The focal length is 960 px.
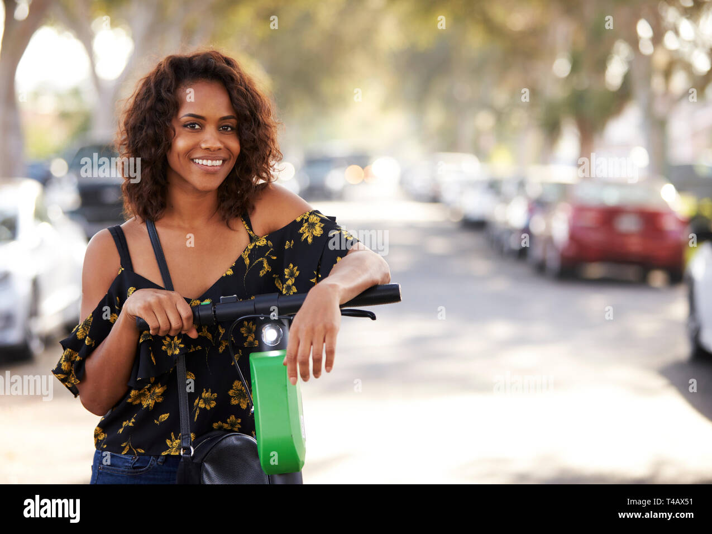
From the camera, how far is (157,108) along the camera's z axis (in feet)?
7.78

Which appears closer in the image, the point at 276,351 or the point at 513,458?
the point at 276,351

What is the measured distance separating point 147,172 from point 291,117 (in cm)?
5969

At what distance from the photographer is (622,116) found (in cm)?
2875

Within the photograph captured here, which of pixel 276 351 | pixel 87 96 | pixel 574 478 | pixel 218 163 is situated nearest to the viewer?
pixel 276 351

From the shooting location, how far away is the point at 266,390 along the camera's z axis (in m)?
1.88

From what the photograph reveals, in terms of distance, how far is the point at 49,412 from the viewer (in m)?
7.11

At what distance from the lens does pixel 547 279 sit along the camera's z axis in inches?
622

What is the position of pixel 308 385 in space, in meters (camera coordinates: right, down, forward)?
(-0.39, 0.98, 7.98)

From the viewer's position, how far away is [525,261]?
63.1 ft

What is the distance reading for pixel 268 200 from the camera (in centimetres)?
246

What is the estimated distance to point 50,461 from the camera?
5782 mm

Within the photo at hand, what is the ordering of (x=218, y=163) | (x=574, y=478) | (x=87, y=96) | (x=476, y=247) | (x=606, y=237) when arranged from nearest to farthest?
(x=218, y=163), (x=574, y=478), (x=606, y=237), (x=476, y=247), (x=87, y=96)

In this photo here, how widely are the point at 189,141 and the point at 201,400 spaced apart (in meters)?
0.63

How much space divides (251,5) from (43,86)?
120ft

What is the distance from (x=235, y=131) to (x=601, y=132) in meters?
27.4

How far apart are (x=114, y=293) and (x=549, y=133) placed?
29966mm

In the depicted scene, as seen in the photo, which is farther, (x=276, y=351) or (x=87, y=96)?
(x=87, y=96)

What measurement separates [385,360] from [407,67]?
163 feet

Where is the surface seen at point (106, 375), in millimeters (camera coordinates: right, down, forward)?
(-565, 246, 2191)

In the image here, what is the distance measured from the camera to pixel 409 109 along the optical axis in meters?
68.0

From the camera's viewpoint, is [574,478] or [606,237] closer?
[574,478]

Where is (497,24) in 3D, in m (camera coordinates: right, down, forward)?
(5.04, -8.63, 34.30)
